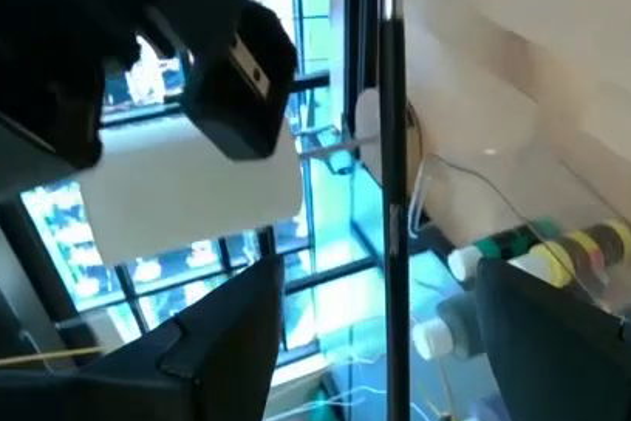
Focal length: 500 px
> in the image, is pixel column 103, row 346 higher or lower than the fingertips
Lower.
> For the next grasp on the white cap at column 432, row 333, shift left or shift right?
Right.
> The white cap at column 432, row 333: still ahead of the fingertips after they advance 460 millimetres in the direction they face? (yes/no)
No.
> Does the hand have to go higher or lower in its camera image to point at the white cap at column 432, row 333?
Down.
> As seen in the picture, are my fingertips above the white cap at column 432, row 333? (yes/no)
Yes.
